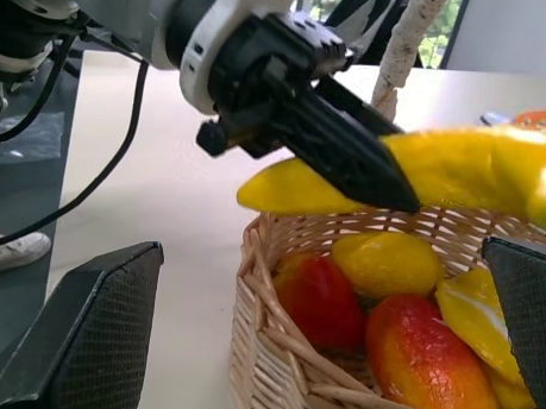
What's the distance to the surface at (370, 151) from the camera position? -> around 18.1 cm
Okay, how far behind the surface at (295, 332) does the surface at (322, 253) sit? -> around 12.7 cm
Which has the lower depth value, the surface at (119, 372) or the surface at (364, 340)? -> the surface at (119, 372)
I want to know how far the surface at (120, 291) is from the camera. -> around 7.6 cm
